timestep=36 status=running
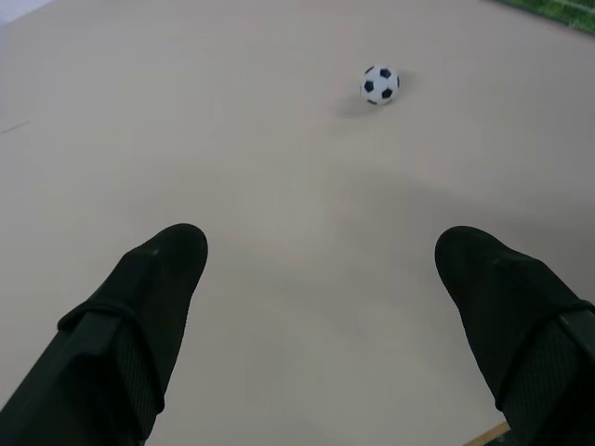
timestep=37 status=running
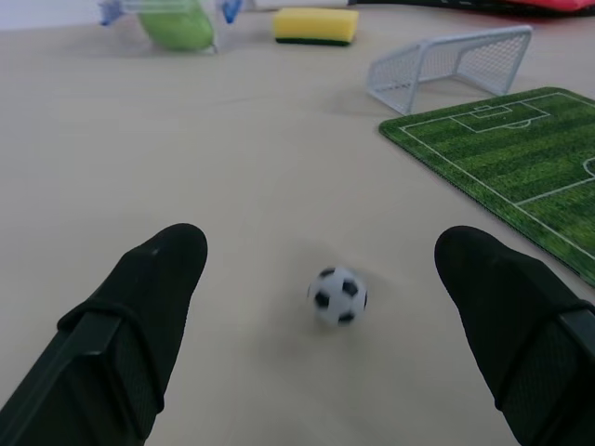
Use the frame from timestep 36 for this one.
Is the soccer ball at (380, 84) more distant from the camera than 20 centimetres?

yes

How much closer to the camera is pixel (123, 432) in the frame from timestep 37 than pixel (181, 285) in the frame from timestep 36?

2.2 centimetres

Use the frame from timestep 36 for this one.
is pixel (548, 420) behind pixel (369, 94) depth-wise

no

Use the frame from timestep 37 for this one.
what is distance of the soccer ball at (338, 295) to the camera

approx. 13.7 centimetres

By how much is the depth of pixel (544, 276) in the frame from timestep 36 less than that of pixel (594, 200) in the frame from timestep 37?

13.7 centimetres

